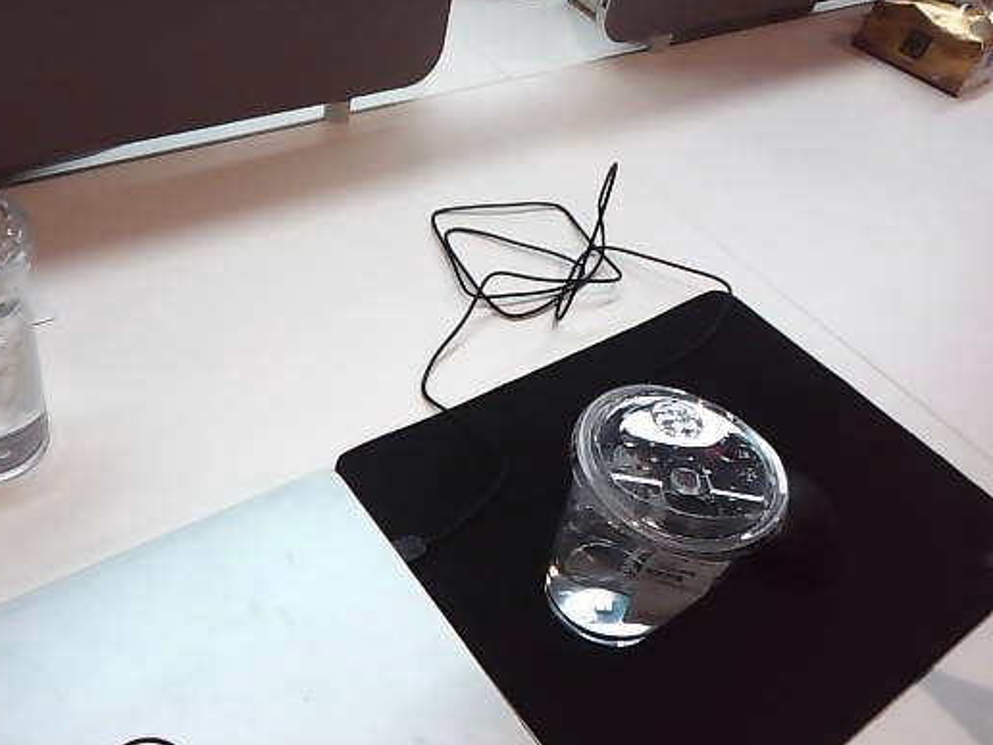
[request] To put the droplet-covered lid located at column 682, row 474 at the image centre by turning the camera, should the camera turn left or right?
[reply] right
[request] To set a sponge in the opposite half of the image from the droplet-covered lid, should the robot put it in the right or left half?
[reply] left
